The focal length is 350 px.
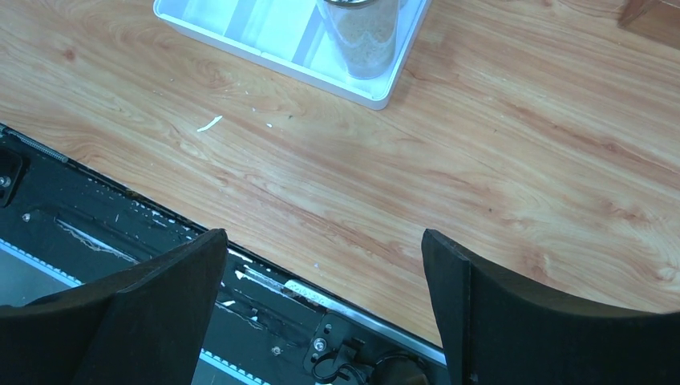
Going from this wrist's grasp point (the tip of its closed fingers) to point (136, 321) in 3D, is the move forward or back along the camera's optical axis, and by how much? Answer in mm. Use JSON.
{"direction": "back", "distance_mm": 67}

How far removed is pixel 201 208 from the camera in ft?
1.297

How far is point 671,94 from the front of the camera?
330 mm

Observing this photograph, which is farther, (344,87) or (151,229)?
(151,229)

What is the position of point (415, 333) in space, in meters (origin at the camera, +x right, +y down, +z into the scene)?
(0.083, 0.149, 0.360)

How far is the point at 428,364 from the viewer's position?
1.160ft

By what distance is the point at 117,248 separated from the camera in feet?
1.338

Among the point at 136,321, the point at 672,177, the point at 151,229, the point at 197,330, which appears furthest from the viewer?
the point at 151,229

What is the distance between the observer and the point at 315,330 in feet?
1.229

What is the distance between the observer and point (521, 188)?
347mm

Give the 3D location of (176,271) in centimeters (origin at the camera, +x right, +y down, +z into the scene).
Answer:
(-4.8, 2.4, 10.3)

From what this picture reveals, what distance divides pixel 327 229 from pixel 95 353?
1.011 feet

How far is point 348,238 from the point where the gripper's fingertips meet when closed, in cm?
22.5

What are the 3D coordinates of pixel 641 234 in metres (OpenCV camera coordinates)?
(0.296, 0.043, 0.331)

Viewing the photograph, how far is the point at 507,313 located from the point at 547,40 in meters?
0.370

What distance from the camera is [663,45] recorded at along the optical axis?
0.332 metres

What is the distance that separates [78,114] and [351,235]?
0.366 m

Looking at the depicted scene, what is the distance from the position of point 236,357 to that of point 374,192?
24.0 centimetres

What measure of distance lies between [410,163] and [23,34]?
508 millimetres

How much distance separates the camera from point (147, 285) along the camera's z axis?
0.087 m

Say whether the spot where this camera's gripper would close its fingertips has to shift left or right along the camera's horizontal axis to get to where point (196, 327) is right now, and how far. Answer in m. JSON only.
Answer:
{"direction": "left", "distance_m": 0.042}

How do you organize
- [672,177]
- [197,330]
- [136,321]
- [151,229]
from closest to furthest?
[136,321] → [197,330] → [672,177] → [151,229]

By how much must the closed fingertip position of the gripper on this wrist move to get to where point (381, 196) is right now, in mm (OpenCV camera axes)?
(53, -13, 218)

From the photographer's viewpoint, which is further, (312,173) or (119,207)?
(119,207)

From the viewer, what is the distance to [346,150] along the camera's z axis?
37.3 centimetres

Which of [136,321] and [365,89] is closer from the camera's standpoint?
[136,321]
